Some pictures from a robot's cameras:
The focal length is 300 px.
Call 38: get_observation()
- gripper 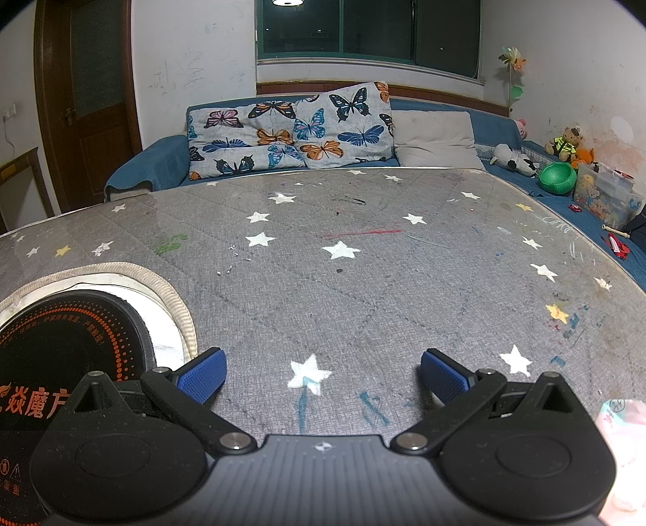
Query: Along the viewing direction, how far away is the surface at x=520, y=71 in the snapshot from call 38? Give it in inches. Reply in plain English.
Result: The scene depth at the surface at x=520, y=71 in the snapshot from call 38 is 61.3 inches.
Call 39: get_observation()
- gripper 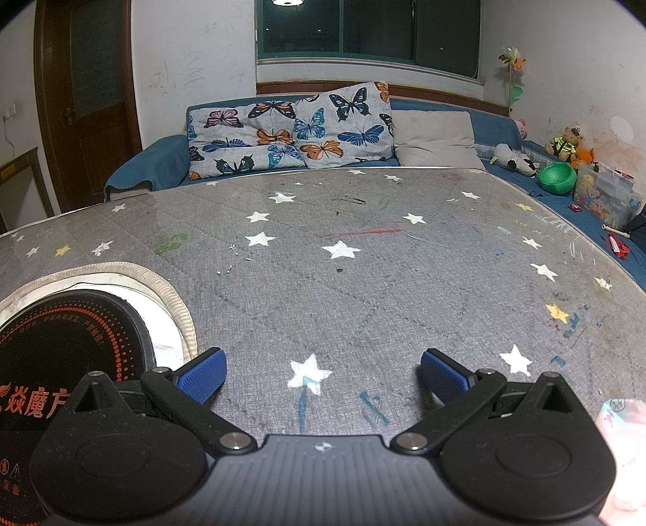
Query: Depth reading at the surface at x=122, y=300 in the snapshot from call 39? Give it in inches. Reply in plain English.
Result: The surface at x=122, y=300 in the snapshot from call 39 has a depth from the camera of 7.5 inches.
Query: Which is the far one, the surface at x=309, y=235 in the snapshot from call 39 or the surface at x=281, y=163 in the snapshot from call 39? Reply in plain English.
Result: When the surface at x=309, y=235 in the snapshot from call 39 and the surface at x=281, y=163 in the snapshot from call 39 are compared by camera distance, the farther is the surface at x=281, y=163 in the snapshot from call 39.
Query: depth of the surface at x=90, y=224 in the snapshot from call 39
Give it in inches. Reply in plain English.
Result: From the lens, the surface at x=90, y=224 in the snapshot from call 39 is about 13.5 inches away.
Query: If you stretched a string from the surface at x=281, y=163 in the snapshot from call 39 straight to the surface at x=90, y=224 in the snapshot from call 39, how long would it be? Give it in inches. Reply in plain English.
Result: The direct distance between the surface at x=281, y=163 in the snapshot from call 39 and the surface at x=90, y=224 in the snapshot from call 39 works out to 44.7 inches.
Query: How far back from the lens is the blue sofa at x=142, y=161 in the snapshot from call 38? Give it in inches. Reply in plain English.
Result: Measured from the camera, the blue sofa at x=142, y=161 in the snapshot from call 38 is 40.1 inches away.
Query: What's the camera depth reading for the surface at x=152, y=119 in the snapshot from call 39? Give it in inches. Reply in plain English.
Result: The distance from the camera to the surface at x=152, y=119 in the snapshot from call 39 is 55.9 inches.
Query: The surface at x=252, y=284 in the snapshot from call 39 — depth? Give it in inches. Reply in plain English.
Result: The surface at x=252, y=284 in the snapshot from call 39 has a depth from the camera of 9.2 inches.
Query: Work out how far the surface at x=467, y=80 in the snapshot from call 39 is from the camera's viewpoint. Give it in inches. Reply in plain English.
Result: The surface at x=467, y=80 in the snapshot from call 39 has a depth from the camera of 75.9 inches.
